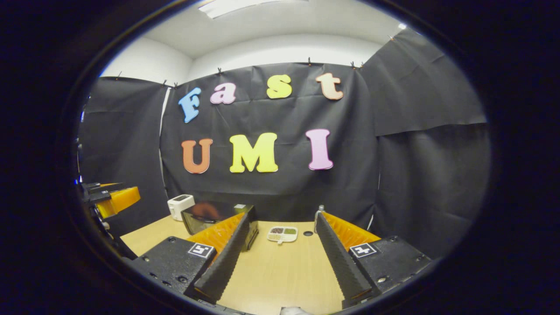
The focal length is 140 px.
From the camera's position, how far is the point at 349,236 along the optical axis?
0.090m

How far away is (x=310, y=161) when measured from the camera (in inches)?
34.91

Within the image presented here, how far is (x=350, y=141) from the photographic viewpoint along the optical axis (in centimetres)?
85.1

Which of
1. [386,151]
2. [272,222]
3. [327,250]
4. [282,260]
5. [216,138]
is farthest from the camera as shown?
[216,138]

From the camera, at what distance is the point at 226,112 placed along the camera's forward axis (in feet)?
3.273

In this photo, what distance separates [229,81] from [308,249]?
1522mm

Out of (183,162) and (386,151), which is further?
(183,162)

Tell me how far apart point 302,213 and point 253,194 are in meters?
0.371

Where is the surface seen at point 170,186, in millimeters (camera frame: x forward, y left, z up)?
(1002, 1065, -280)

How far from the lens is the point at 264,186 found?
926 millimetres

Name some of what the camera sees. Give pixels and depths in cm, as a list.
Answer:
- oven (205, 216): 52.8 cm
- small dark round cap (308, 233): 65.7 cm
- white divided tray (282, 234): 66.1 cm

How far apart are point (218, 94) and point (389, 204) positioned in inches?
62.88

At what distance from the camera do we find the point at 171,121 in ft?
3.385

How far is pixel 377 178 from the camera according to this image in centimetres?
78.7

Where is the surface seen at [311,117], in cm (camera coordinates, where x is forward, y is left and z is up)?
(91.4, -21.5, 33.7)

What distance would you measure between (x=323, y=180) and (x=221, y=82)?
4.207ft

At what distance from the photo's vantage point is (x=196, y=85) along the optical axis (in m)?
1.039

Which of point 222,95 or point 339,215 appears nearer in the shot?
point 339,215
